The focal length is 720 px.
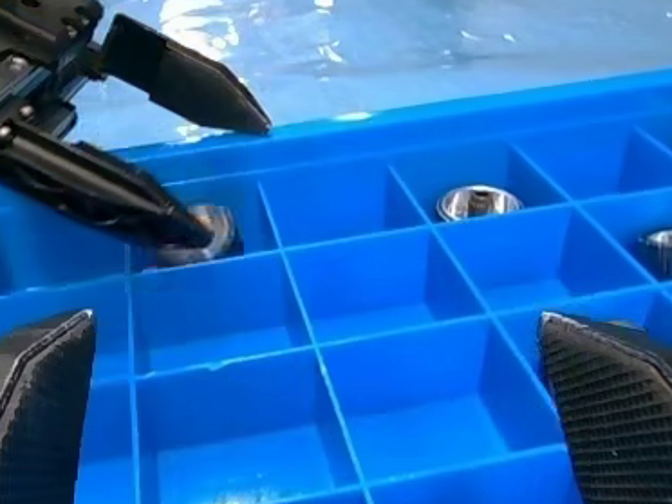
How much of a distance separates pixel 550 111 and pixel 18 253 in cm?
21.2

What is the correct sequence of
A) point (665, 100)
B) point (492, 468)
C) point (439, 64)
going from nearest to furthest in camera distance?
1. point (492, 468)
2. point (665, 100)
3. point (439, 64)

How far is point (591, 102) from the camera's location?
0.958 feet

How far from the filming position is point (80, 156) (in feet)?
0.713

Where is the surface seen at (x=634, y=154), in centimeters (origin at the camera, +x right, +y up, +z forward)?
(11.7, 3.8, 30.0)

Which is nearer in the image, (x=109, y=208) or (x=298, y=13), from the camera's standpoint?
(x=109, y=208)

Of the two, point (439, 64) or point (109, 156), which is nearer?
point (109, 156)

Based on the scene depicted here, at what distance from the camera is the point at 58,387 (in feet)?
0.267

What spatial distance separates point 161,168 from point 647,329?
0.173 m

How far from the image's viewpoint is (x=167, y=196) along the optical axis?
230 millimetres

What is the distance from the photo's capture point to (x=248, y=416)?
210 millimetres

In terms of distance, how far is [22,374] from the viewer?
74 millimetres

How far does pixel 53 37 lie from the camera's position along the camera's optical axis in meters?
0.231

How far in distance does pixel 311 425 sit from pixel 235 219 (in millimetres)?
93

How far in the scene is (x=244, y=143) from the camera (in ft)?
0.876

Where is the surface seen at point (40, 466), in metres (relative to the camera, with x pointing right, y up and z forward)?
(-0.032, -0.024, 0.074)

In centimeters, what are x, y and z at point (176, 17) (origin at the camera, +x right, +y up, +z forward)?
(-12.9, 19.0, 56.3)

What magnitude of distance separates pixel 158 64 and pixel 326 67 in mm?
202

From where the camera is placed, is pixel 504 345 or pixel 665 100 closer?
pixel 504 345

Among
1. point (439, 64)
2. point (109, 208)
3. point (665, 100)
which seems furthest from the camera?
point (439, 64)

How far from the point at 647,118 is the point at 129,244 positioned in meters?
0.210

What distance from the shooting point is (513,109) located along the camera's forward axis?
0.286 metres

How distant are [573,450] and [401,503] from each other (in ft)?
0.268
